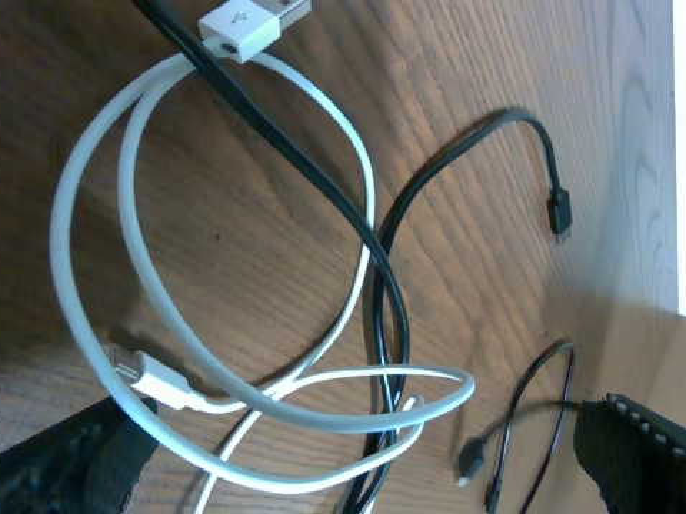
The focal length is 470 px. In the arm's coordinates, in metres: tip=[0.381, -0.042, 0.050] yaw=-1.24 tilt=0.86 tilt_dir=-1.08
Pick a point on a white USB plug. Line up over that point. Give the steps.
White USB plug: pixel (247, 22)
Going straight down, the gripper lands at: (208, 328)
Error right in the image ≈ 0.009 m
Error up in the image ≈ 0.079 m
Image right, in the arm's axes = (cos(yaw), sin(yaw)) = (cos(-1.24), sin(-1.24)) = (0.325, -0.946)
Image up, in the arm's axes = (-sin(yaw), cos(yaw)) = (0.946, 0.325)
Move = error right × image right + error up × image up = 0.009 × (0.325, -0.946) + 0.079 × (0.946, 0.325) = (0.078, 0.017) m
Target = tip + move = (0.381, -0.042) + (0.078, 0.017) = (0.459, -0.025) m
Distance to move = √(0.078² + 0.017²) = 0.080 m
Lined up already (within 0.02 m)? 0.080 ≥ 0.02, so no
